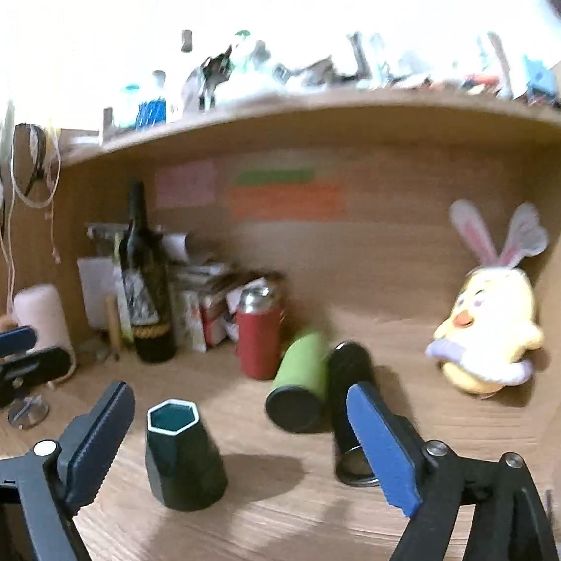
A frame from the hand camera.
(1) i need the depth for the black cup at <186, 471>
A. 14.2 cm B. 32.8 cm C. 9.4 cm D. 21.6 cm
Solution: D
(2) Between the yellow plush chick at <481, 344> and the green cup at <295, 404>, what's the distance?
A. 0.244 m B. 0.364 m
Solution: A
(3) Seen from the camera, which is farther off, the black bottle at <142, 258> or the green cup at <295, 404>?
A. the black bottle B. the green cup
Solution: A
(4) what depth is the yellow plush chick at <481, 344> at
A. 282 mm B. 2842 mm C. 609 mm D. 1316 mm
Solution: A
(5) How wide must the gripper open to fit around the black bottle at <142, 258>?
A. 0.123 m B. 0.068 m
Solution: B
